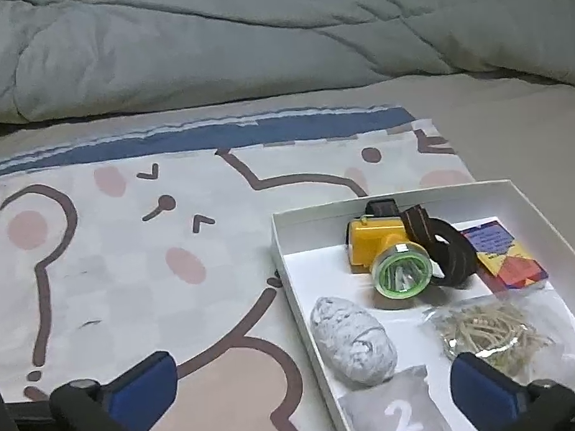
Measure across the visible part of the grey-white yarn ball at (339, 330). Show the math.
True size ~ 8.1 cm
Edges: (314, 303), (387, 380)
Apparent size = sqrt((387 - 314)**2 + (380 - 303)**2) = 106 px
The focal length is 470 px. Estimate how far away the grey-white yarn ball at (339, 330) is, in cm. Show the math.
Distance = focal length * true size / apparent size = 470 * 8.1 / 106 = 35.9 cm
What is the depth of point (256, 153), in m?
0.51
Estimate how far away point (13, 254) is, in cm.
38.5
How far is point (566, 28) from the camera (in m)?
0.81
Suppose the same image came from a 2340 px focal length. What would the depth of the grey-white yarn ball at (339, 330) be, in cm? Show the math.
Distance = focal length * true size / apparent size = 2340 * 8.1 / 106 = 178.8 cm
